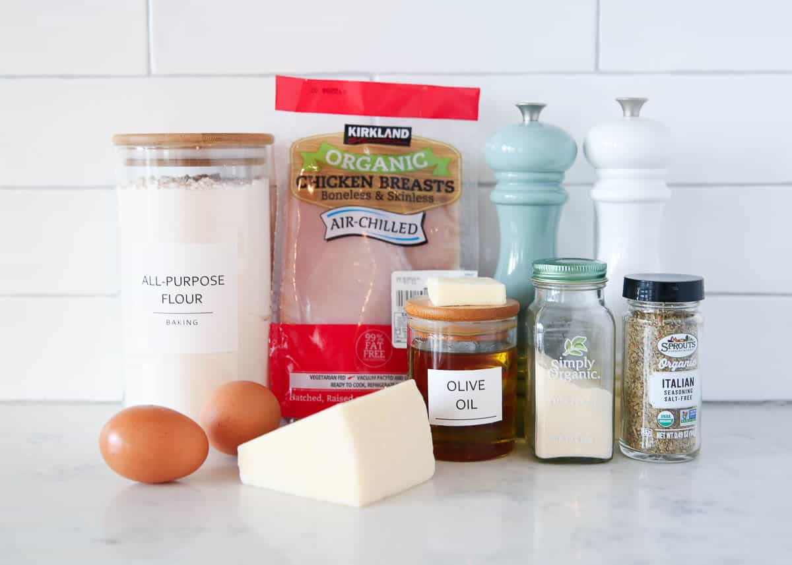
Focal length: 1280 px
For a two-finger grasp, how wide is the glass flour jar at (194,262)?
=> The estimated width of the glass flour jar at (194,262) is 88 millimetres.
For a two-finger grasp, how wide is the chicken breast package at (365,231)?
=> The estimated width of the chicken breast package at (365,231) is 131 millimetres.
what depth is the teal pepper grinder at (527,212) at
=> The estimated depth of the teal pepper grinder at (527,212) from the camera is 785 millimetres.
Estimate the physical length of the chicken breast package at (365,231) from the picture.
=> The true length of the chicken breast package at (365,231), not its pixel size, is 218 millimetres.
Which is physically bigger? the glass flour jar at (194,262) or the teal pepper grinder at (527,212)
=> Taking the glass flour jar at (194,262) and the teal pepper grinder at (527,212) at their real sizes, the bigger is the teal pepper grinder.
